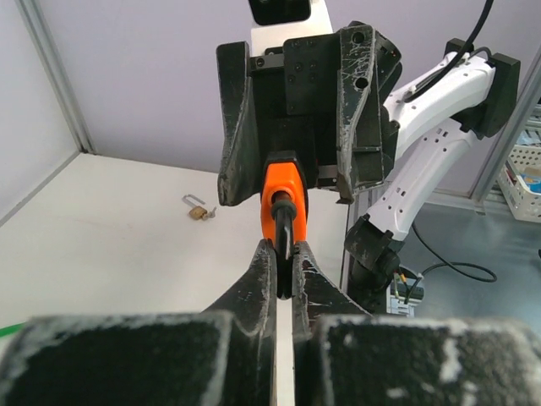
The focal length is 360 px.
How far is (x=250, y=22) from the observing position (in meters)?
0.715

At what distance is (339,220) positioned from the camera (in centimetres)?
79.4

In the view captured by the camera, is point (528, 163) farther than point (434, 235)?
Yes

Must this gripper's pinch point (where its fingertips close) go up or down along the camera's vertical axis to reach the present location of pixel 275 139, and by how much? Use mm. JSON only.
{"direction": "up", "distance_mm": 61}

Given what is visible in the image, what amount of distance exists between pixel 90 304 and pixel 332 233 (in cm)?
47.4

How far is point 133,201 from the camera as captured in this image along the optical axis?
0.838 metres

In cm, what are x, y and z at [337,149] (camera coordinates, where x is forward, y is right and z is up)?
(18.1, 3.4, 2.7)

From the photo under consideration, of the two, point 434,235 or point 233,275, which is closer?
point 233,275

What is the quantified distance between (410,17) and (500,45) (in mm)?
170

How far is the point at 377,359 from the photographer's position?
0.031m

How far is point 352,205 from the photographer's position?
823mm

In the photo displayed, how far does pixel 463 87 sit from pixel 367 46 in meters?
0.278

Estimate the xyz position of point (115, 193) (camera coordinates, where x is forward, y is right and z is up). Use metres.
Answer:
(0.858, -0.357, 0.022)

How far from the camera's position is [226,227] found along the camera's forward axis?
77.7 centimetres

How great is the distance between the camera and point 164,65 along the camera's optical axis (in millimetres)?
819

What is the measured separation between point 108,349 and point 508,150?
2.896ft

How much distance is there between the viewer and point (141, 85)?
0.864m

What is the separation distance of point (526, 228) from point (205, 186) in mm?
732

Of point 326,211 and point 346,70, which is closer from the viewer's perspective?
point 346,70

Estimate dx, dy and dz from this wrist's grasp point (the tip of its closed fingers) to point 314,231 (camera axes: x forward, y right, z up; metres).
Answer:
(0.619, 0.086, -0.042)

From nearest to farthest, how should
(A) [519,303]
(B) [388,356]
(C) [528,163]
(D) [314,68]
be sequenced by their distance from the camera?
(B) [388,356], (D) [314,68], (A) [519,303], (C) [528,163]

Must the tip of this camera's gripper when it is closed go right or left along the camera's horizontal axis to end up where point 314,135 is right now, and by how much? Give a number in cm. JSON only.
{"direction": "right", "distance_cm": 2.2}

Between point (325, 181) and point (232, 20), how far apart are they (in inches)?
23.41

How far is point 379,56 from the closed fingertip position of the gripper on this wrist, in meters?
0.215

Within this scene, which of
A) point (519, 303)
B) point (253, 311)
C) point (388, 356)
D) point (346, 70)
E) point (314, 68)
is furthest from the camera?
point (519, 303)

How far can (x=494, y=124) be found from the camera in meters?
0.478

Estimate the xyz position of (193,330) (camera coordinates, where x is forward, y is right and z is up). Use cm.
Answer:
(3.4, -0.7, -1.2)
